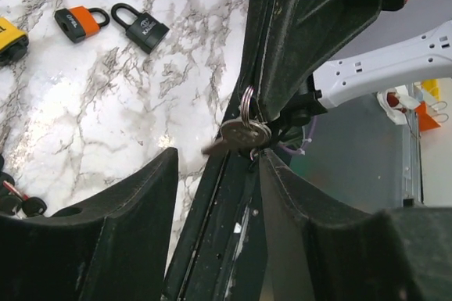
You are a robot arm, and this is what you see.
Quick check: width of the padlock at [145, 31] (cm)? Answer: Roughly 4.9 cm
Nearer to camera: the padlock at [145, 31], or the key at [238, 137]? Answer: The key
Can u tell how long the padlock at [145, 31] is
Give it in cm. Answer: Roughly 9.0 cm
